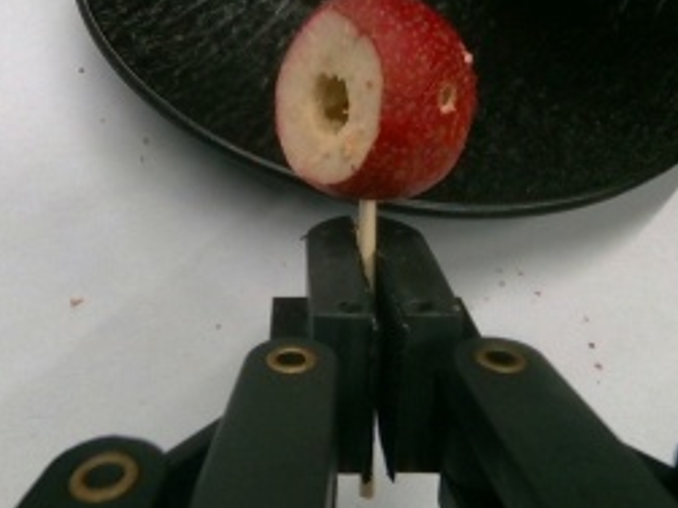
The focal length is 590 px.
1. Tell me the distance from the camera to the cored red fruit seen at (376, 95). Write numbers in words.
Seventy-four millimetres
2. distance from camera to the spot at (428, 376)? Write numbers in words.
Seventy-six millimetres
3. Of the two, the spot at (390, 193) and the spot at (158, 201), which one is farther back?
The spot at (158, 201)
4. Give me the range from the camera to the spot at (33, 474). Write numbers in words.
One hundred fourteen millimetres
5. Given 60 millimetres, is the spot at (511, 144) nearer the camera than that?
No
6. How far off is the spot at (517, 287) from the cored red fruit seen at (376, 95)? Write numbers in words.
Ninety-four millimetres
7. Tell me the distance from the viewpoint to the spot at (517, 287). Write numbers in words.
One hundred fifty-four millimetres
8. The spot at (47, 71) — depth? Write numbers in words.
One hundred sixty-seven millimetres
